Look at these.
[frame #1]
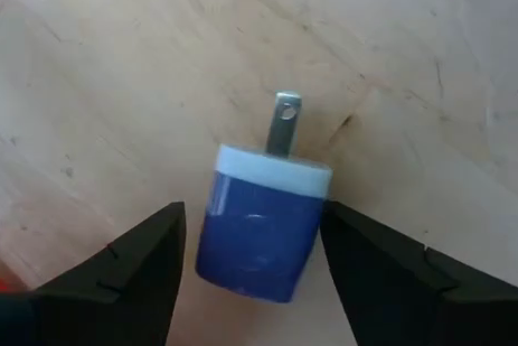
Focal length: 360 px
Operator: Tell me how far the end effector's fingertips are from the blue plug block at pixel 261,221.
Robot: 2.0 centimetres.
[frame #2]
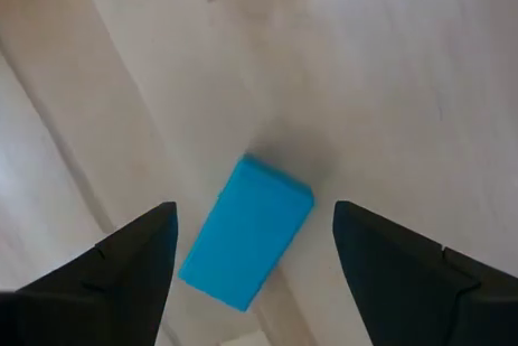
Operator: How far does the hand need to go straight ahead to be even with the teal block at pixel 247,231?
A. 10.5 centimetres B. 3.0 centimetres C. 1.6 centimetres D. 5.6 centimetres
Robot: B
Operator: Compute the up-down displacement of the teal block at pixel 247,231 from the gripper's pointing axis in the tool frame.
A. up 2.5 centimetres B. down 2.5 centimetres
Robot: B
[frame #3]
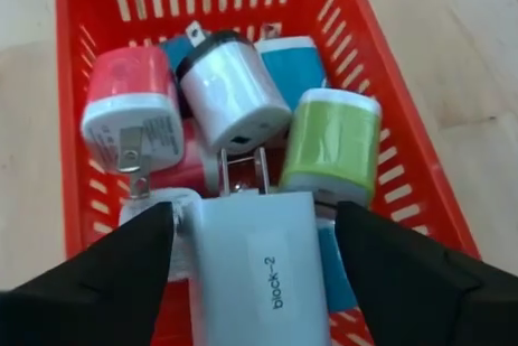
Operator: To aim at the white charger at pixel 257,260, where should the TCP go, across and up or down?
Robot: Left 0.2 centimetres, down 0.1 centimetres.
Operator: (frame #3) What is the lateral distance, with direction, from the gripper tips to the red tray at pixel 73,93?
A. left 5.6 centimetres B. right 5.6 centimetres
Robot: A
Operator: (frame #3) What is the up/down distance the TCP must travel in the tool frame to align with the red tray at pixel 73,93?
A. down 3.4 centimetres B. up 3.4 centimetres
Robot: B
